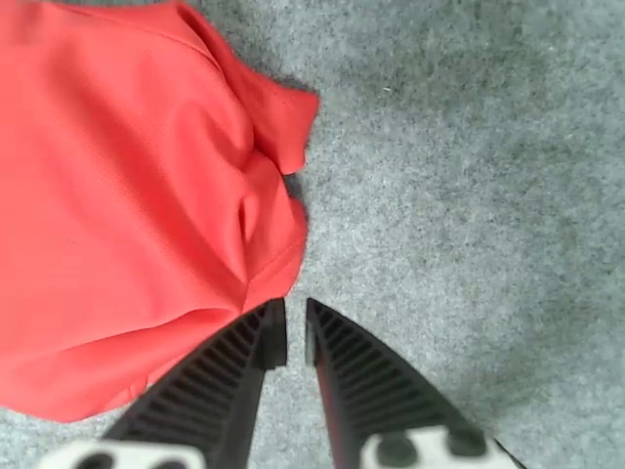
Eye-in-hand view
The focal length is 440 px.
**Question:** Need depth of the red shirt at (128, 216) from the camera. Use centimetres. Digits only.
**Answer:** 15.6

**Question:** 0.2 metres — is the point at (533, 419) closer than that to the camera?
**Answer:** nope

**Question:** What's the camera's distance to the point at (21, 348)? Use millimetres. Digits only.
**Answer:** 173

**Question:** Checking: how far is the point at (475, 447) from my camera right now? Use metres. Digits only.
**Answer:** 0.070

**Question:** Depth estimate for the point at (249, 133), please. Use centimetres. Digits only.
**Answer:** 16.9

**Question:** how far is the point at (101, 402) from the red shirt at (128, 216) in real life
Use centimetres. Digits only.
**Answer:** 9.8

